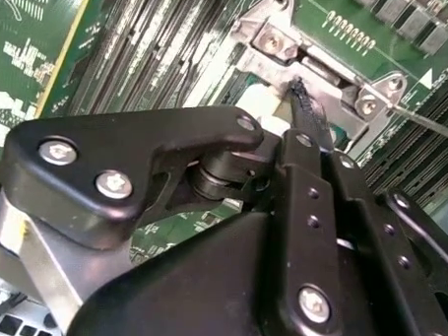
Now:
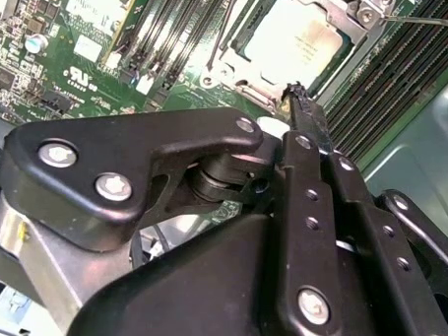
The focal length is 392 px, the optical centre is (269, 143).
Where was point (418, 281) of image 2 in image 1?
on the gripper
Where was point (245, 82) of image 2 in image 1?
hidden
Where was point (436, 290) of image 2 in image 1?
on the gripper
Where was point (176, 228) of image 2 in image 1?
hidden
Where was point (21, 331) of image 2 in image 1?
out of view
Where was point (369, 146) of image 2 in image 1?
hidden
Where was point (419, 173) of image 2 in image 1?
hidden
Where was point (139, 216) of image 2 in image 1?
on the gripper
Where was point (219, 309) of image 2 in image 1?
on the gripper
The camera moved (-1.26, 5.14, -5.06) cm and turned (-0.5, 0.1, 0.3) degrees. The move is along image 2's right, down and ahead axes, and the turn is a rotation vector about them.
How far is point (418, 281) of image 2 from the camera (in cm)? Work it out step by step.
In image 1: it moves with the camera, so can't triangulate
Estimated depth ≈ 8.3 cm
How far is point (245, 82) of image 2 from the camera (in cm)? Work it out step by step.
In image 1: hidden, so can't triangulate
Estimated depth ≈ 22.8 cm
